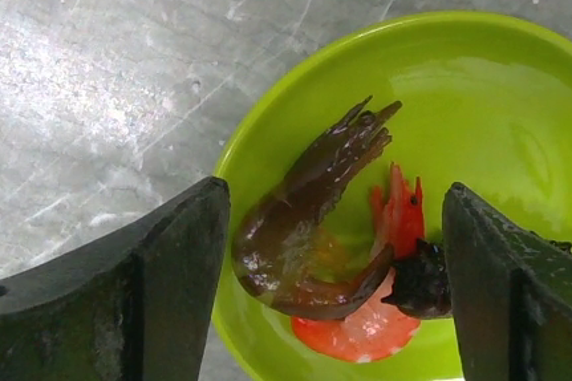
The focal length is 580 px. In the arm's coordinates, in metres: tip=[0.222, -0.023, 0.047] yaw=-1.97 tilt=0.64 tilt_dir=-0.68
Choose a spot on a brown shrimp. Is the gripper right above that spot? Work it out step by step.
Brown shrimp: at (274, 238)
Where the gripper would land: (320, 159)
Error right in the picture: about -0.014 m
Error up in the picture: about -0.022 m
Picture right, in the arm's axes = (cos(yaw), sin(yaw)) = (cos(-1.97), sin(-1.97)) = (-0.389, -0.921)
Picture up, in the arm's axes = (-sin(yaw), cos(yaw)) = (0.921, -0.389)
Move = error right * picture right + error up * picture up = -0.014 * (-0.389, -0.921) + (-0.022) * (0.921, -0.389) = (-0.015, 0.021) m
Goal = tip + move = (0.222, -0.023) + (-0.015, 0.021) = (0.207, -0.002) m
Distance to move = sqrt((-0.015)^2 + 0.021^2) = 0.026 m
Lined up (within 0.02 m)? 0.026 >= 0.02, so no
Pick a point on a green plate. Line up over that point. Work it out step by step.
Green plate: at (516, 121)
Where the gripper would land: (320, 159)
Error right in the picture: about 0.067 m
Error up in the picture: about 0.006 m
Picture right, in the arm's axes = (cos(yaw), sin(yaw)) = (cos(-1.97), sin(-1.97)) = (-0.389, -0.921)
Picture up, in the arm's axes = (-sin(yaw), cos(yaw)) = (0.921, -0.389)
Move = error right * picture right + error up * picture up = 0.067 * (-0.389, -0.921) + 0.006 * (0.921, -0.389) = (-0.021, -0.064) m
Goal = tip + move = (0.222, -0.023) + (-0.021, -0.064) = (0.201, -0.087) m
Distance to move = sqrt((-0.021)^2 + (-0.064)^2) = 0.067 m
Lined up before the move (within 0.02 m)? 0.067 >= 0.02, so no
